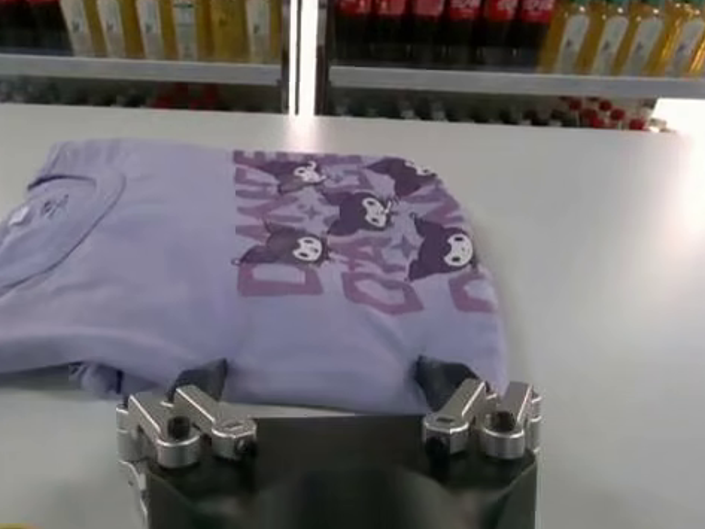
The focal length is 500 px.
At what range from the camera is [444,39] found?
1.010 metres

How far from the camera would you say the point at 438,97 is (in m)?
1.263

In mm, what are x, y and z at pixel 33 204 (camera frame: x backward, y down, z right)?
(-305, -39, -208)

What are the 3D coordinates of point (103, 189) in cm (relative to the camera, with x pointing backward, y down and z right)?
(-32.0, -5.0, -16.8)

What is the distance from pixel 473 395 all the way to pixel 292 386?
81mm

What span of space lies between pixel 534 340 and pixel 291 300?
0.428ft

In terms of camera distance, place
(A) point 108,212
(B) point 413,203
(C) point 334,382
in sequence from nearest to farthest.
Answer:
(C) point 334,382, (A) point 108,212, (B) point 413,203

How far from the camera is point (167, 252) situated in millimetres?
270

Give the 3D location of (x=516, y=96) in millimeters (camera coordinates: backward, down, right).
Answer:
(-1288, -427, 412)

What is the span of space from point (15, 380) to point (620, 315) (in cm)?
31.9

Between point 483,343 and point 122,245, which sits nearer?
point 483,343

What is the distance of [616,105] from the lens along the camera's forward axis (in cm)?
125.9

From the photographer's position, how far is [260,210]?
1.017 feet

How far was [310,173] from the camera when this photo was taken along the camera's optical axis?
35.6 cm

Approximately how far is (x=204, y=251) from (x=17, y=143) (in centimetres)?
28.7

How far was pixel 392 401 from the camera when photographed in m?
0.222

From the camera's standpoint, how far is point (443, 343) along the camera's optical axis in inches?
9.77

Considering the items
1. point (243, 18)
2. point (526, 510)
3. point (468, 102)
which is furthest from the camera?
point (468, 102)

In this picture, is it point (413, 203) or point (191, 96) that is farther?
point (191, 96)

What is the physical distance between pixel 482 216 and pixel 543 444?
0.194 metres

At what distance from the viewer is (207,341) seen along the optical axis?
238mm

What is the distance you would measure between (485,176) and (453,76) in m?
0.656
